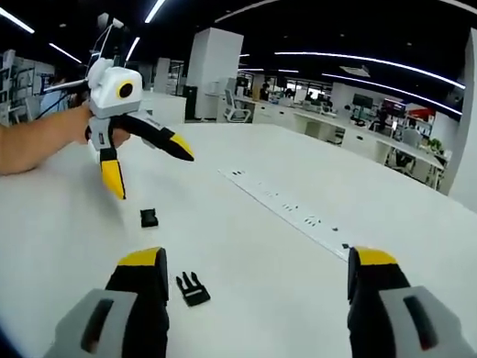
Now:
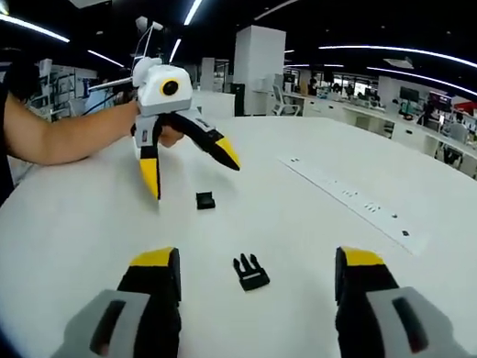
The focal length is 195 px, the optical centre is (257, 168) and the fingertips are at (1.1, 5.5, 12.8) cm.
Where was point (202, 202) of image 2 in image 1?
[146, 220]
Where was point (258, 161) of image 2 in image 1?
[202, 172]
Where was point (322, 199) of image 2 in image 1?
[262, 214]
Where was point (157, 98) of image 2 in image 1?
[113, 100]
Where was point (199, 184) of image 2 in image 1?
[144, 198]
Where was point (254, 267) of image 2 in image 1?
[195, 284]
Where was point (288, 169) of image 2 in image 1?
[230, 182]
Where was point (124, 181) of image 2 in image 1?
[80, 190]
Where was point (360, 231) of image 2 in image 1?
[300, 246]
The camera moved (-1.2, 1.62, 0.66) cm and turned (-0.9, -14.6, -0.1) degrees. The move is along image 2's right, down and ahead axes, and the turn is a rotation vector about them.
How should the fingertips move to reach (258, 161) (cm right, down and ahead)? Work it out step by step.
Match in image 1: (202, 172)
Lens distortion: small
Without the rotation = (202, 172) rotated by (0.9, 14.6, 0.1) degrees = (253, 169)
Parallax in y = 169 - 161 = 8 px, too small to triangulate
Estimated depth ~ 34.2 cm
Right of the camera ~ 0.1 cm
Down from the camera ~ -1.4 cm
From the fingertips = (right, down, depth) - fingertips = (0.1, -1.4, 34.2) - (1.1, 5.5, 12.8) = (-1.0, -6.9, 21.4) cm
Is that point where the fingertips would close? no
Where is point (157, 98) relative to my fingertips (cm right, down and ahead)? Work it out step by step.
Match in image 1: (113, 100)
Lens distortion: too large to triangulate
Estimated depth ~ 22.6 cm
Right of the camera ~ -13.6 cm
Down from the camera ~ -9.5 cm
From the fingertips = (right, down, depth) - fingertips = (-13.6, -9.5, 22.6) - (1.1, 5.5, 12.8) = (-14.7, -15.0, 9.8) cm
Is that point where the fingertips would close? no
